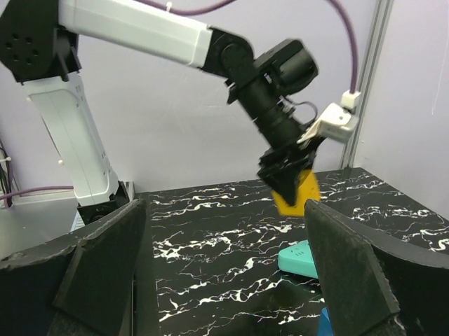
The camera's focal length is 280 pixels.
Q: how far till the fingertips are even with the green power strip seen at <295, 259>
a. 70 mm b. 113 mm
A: b.
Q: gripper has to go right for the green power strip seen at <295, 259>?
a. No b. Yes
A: b.
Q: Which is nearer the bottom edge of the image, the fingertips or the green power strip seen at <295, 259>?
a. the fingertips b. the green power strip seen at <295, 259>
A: b.
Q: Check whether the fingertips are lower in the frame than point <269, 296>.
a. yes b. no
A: b.
